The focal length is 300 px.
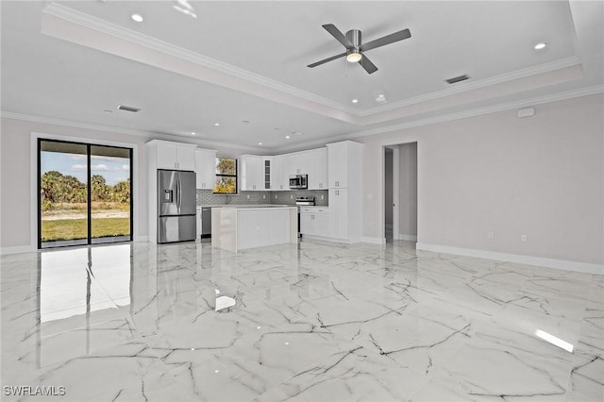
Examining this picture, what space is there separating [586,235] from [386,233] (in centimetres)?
464

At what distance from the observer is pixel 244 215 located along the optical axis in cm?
615

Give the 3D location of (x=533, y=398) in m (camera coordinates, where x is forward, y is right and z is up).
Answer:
(1.66, 1.27, -1.08)

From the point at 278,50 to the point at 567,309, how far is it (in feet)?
13.7

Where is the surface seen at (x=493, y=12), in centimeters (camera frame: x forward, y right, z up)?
(299, 189, 186)

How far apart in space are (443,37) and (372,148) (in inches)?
150

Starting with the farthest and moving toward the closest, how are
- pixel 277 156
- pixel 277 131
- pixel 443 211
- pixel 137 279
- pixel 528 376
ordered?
1. pixel 277 156
2. pixel 277 131
3. pixel 443 211
4. pixel 137 279
5. pixel 528 376

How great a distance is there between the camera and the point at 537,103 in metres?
4.82

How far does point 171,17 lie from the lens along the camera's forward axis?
3.04 metres

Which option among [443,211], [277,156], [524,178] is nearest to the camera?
[524,178]

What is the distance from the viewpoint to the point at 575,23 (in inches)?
111

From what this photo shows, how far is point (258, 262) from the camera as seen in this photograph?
4.95 m

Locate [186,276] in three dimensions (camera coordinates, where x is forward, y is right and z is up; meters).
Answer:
(4.11, -1.57, -1.03)

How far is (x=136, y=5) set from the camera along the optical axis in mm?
2861

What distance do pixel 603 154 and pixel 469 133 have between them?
184 cm

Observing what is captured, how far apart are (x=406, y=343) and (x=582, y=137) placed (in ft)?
14.6

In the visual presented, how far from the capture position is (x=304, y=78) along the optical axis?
182 inches

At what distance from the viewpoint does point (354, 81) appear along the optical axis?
185 inches

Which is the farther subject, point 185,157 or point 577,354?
point 185,157

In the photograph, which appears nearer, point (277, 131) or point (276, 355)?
point (276, 355)

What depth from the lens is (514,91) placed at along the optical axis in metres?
4.55

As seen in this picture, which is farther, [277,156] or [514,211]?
[277,156]

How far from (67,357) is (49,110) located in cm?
547
